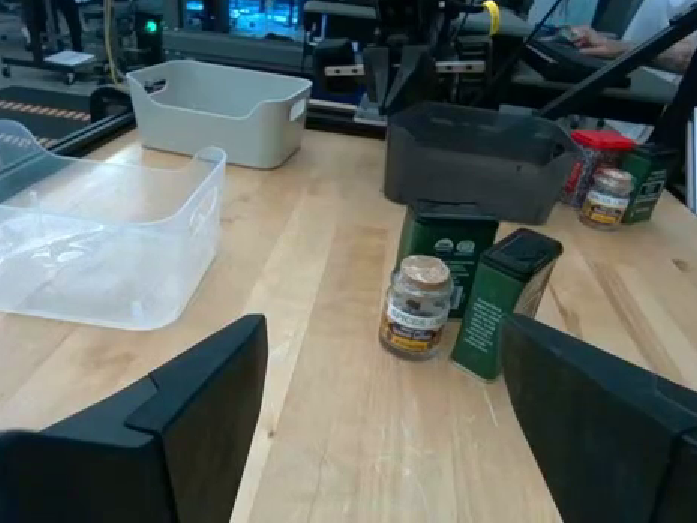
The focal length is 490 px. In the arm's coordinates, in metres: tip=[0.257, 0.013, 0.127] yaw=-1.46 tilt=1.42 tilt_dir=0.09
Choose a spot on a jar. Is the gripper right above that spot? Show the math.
Jar: pixel (418, 291)
Where the gripper would land: below the picture
Gap right in the picture ≈ 0.050 m
Gap up in the picture ≈ 0.160 m
Picture right, in the arm's axes = (cos(yaw), sin(yaw)) = (cos(-1.46), sin(-1.46)) = (0.111, -0.994)
Picture up, in the arm's axes = (-sin(yaw), cos(yaw)) = (0.994, 0.111)
Move = gap right × picture right + gap up × picture up = 0.050 × (0.111, -0.994) + 0.160 × (0.994, 0.111) = (0.165, -0.032) m
New position = tip + move = (0.257, 0.013) + (0.165, -0.032) = (0.422, -0.019) m
Distance to move = √(0.165² + (-0.032)²) = 0.168 m
Lined up (within 0.02 m)? 0.168 ≥ 0.02, so no
